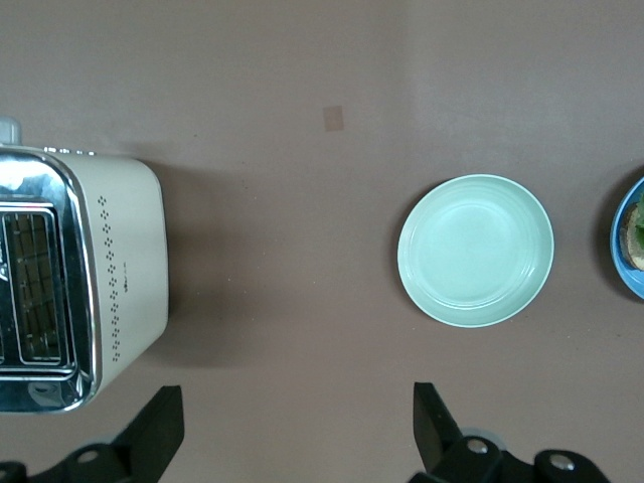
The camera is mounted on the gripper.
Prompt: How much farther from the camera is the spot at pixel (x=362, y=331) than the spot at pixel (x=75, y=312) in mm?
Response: Around 190 mm

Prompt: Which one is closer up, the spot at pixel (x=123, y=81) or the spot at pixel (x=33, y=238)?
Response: The spot at pixel (x=33, y=238)

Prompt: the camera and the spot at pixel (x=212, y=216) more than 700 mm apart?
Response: Nope

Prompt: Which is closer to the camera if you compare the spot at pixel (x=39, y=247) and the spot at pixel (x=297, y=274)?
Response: The spot at pixel (x=39, y=247)

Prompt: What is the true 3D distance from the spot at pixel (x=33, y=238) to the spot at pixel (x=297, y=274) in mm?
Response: Around 289 mm

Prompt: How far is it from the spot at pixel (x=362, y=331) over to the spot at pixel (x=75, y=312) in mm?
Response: Around 339 mm

